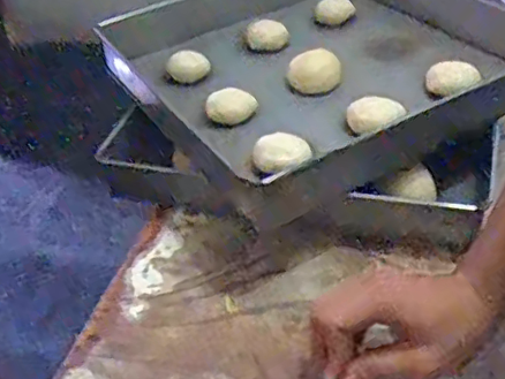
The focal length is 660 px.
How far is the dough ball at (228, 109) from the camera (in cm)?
76.8
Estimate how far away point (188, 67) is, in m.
0.84
